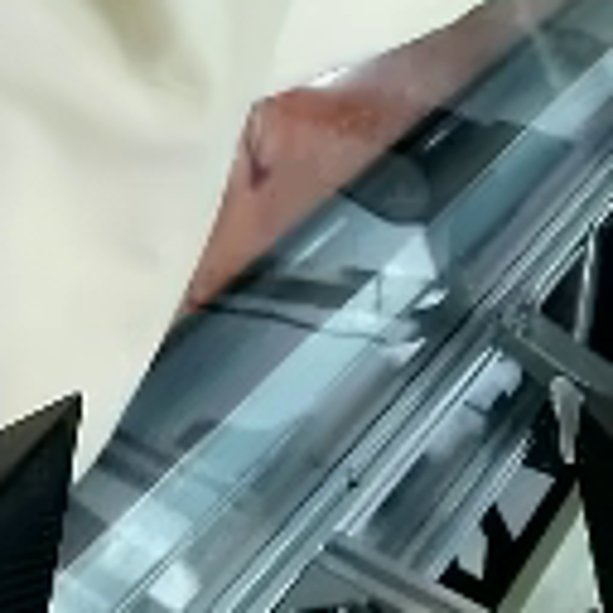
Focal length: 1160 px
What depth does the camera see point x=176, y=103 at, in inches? 12.5 in
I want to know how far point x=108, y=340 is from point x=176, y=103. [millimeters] 70 mm
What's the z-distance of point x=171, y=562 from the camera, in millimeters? 426 mm
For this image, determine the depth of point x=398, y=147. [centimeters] 51.6 cm
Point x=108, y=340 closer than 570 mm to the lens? yes
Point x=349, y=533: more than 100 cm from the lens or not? no
